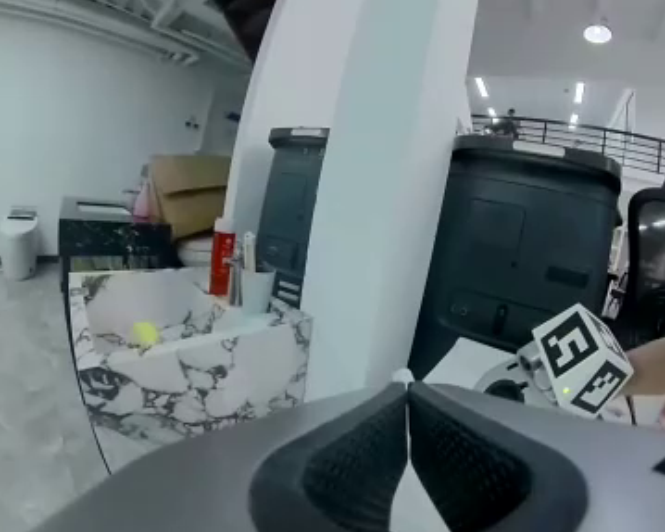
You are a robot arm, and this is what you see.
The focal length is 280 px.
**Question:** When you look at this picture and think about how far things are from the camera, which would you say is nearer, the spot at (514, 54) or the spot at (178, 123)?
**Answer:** spot at (178, 123)

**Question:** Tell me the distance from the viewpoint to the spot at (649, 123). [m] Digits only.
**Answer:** 2.91

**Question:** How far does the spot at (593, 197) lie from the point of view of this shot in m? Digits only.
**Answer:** 0.48

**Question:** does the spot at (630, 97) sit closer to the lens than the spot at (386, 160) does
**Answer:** No

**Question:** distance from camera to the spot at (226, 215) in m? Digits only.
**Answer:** 1.33

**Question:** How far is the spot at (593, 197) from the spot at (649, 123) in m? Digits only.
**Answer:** 6.61

